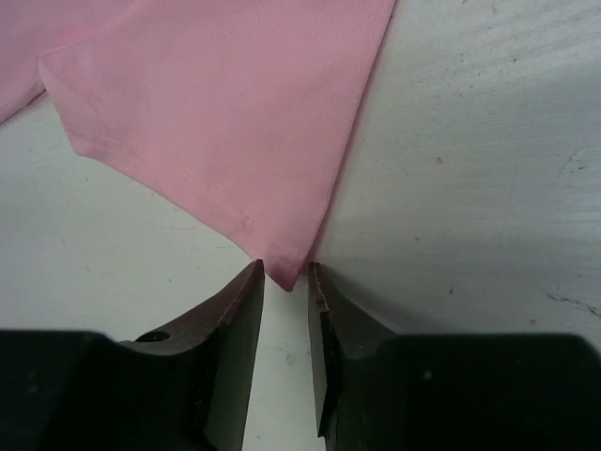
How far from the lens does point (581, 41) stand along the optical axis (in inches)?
3.43

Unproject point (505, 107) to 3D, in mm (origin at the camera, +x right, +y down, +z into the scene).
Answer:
(56, -34, 99)

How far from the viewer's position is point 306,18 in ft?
0.401

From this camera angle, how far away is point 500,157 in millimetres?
103

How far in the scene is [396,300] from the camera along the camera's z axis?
0.135m

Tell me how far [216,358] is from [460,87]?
0.314 feet

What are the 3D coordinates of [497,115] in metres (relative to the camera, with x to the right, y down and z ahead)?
(0.054, -0.032, 0.101)

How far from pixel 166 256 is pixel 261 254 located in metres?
0.073

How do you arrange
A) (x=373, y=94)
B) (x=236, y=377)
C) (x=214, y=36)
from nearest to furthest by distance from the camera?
(x=236, y=377) → (x=373, y=94) → (x=214, y=36)

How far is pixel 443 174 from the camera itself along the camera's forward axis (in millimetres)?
113

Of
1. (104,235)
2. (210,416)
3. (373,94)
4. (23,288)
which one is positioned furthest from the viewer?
(23,288)

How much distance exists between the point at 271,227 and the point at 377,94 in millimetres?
68

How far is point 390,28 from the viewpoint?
109 millimetres

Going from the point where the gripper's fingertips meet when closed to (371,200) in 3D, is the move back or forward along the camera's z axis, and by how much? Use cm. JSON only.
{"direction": "back", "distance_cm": 2.0}

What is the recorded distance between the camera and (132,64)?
174mm

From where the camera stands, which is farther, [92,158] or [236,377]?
[92,158]

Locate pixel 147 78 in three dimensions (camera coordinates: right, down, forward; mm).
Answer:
(-72, -72, 172)

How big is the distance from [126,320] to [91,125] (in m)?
0.134

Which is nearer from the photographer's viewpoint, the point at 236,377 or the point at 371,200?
the point at 236,377

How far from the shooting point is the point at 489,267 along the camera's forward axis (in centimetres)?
11.3

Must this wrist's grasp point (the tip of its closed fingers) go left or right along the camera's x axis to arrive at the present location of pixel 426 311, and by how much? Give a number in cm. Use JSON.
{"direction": "right", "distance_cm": 5.1}

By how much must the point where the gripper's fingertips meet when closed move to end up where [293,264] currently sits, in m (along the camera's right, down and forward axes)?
(0.003, -0.003, 0.003)

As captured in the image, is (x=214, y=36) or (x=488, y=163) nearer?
(x=488, y=163)

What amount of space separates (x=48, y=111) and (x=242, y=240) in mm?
170

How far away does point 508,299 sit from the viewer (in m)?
0.113

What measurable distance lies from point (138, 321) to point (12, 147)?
16.8 cm

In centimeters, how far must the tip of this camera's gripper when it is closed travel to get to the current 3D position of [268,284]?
2.3
